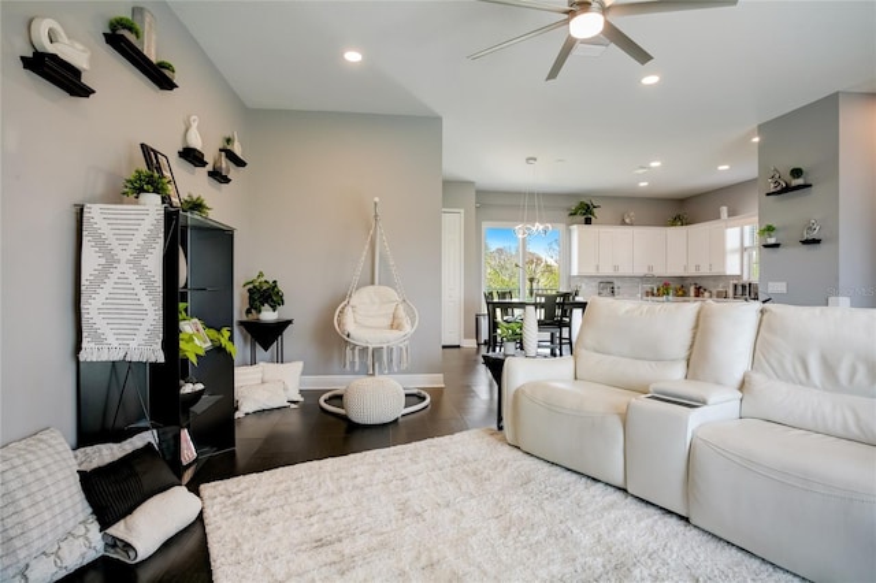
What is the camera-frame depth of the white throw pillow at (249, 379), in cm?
355.9
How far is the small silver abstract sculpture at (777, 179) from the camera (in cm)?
437.1
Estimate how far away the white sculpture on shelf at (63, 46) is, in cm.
164.2
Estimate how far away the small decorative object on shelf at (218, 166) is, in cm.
334.6
